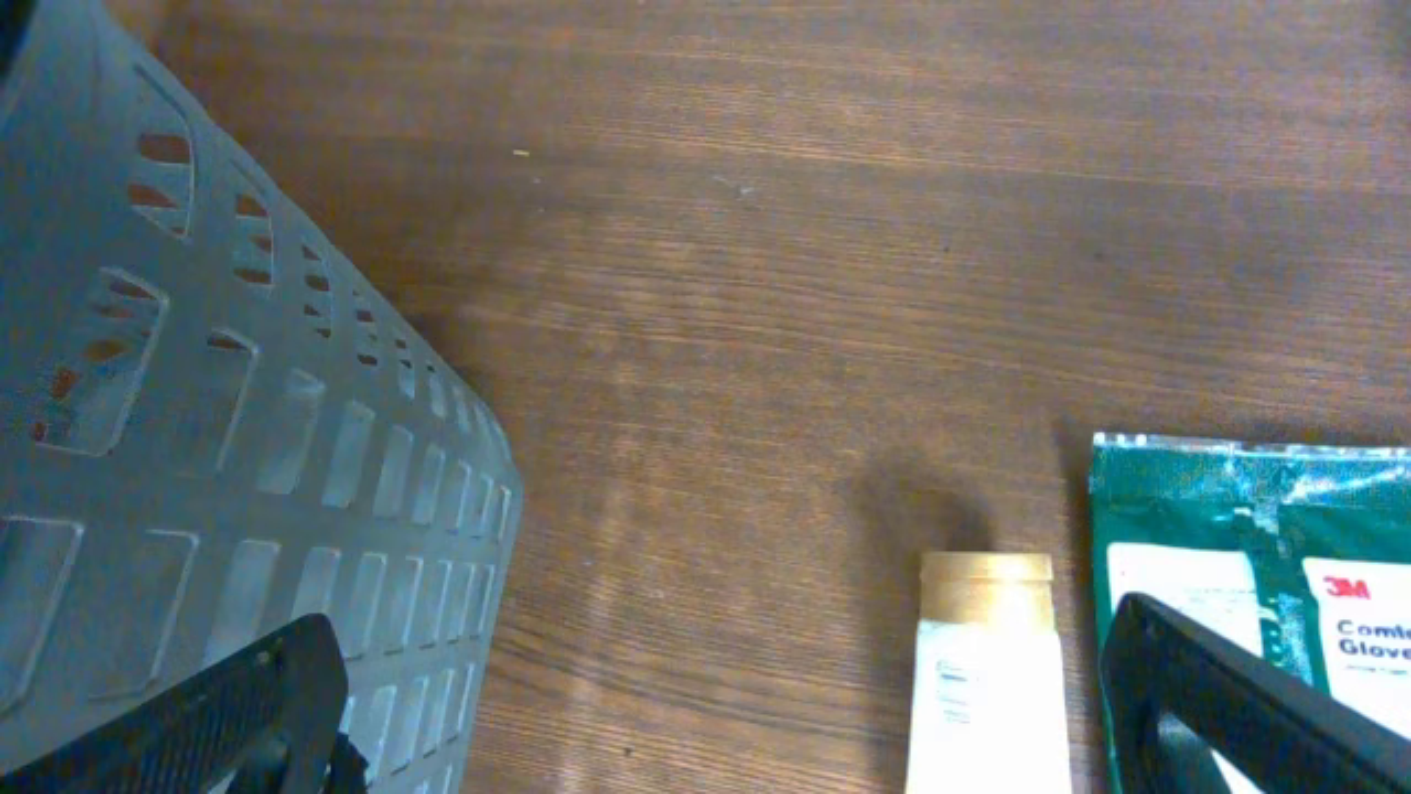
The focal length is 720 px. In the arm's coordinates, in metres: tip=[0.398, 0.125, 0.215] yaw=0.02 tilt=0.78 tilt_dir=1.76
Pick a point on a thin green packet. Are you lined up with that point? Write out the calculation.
Thin green packet: at (1251, 530)
Spot straight below the gripper: (786, 638)
Error right in the picture ≈ 0.184 m
Error up in the picture ≈ 0.042 m
Picture right, in the arm's axes = (cos(yaw), sin(yaw)) = (cos(0.02), sin(0.02)) = (1.000, 0.020)
Picture up, in the arm's axes = (-sin(yaw), cos(yaw)) = (-0.020, 1.000)
Move = error right × picture right + error up × picture up = 0.184 × (1.000, 0.020) + 0.042 × (-0.020, 1.000) = (0.183, 0.046) m
New position = tip + move = (0.398, 0.125) + (0.183, 0.046) = (0.581, 0.171) m
Distance to move = √(0.183² + 0.046²) = 0.189 m
Lined up (within 0.02 m)? 0.189 ≥ 0.02, so no
